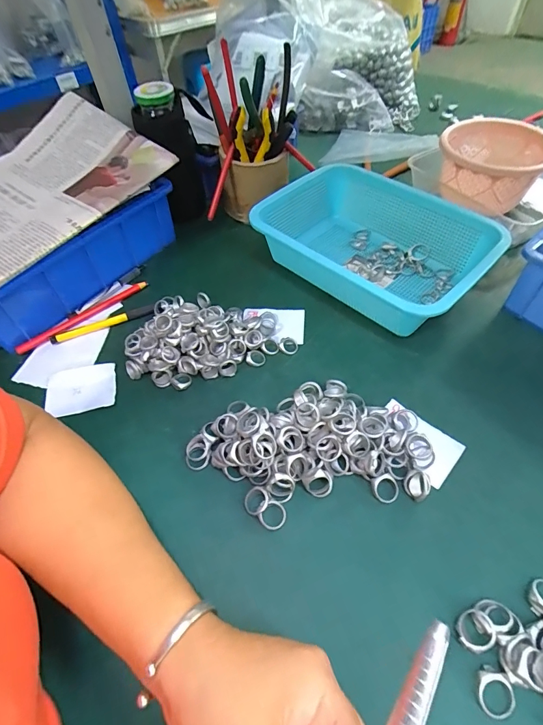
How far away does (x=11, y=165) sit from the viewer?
0.521 metres

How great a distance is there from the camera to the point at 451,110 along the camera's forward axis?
2.506 feet

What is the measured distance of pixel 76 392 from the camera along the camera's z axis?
16.32 inches

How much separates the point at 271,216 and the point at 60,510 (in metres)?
0.410

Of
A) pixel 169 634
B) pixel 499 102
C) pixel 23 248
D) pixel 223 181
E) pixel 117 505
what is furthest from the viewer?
pixel 499 102

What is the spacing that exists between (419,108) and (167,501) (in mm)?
865

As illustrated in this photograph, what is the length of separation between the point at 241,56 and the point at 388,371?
522 mm

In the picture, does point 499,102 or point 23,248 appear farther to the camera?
point 499,102

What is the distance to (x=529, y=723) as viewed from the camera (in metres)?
0.243

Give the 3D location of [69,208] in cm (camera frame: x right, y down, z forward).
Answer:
(-23.4, -17.8, 44.4)

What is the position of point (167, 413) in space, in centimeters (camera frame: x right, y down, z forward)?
(-10.7, 5.2, 39.3)

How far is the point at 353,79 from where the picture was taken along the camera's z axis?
69.3cm

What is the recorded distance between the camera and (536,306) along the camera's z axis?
1.378ft

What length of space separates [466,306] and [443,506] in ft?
0.832

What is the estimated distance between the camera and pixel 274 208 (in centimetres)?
50.1

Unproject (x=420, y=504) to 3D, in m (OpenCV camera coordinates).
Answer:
(0.128, 0.121, 0.328)

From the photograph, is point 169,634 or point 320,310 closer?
point 169,634

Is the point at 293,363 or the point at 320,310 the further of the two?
the point at 320,310

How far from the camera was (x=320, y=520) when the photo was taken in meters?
0.324

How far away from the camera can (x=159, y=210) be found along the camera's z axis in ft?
1.703

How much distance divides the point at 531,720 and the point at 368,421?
0.218m

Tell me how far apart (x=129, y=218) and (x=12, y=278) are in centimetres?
15.6

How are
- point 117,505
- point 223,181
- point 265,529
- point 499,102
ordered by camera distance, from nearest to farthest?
point 117,505, point 265,529, point 223,181, point 499,102
